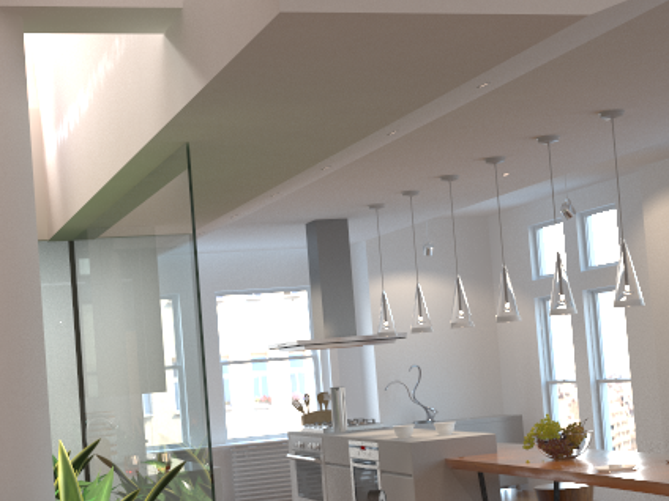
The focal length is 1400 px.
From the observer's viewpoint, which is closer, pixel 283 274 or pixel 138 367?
pixel 138 367

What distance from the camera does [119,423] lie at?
24.2ft

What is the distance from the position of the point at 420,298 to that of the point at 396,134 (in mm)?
3056

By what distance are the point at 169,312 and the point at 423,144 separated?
2260 millimetres

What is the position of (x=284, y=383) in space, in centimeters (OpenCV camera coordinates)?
(-49, 132, 1381)

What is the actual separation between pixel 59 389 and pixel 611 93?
404 cm

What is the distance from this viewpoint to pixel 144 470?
671cm

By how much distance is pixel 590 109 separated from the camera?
6.91 meters

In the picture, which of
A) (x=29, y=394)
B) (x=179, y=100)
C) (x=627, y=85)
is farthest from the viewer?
(x=627, y=85)

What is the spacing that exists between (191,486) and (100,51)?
6.63 feet

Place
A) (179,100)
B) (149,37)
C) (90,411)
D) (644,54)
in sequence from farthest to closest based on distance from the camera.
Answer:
(90,411) > (644,54) > (149,37) > (179,100)

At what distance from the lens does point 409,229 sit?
538 inches

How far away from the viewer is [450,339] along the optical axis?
1369 centimetres

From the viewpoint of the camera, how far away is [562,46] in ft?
16.2

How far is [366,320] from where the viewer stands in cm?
1360

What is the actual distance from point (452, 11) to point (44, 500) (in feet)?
6.57

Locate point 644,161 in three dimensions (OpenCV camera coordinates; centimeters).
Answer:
(234, -67, 1052)

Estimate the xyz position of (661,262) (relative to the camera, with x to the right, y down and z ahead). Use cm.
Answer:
(250, 9, 1059)

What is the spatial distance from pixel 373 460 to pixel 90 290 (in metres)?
2.56

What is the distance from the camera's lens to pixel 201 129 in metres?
5.18

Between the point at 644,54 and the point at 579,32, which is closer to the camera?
the point at 579,32

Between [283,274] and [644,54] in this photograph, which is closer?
[644,54]

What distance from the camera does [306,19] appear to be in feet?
12.0
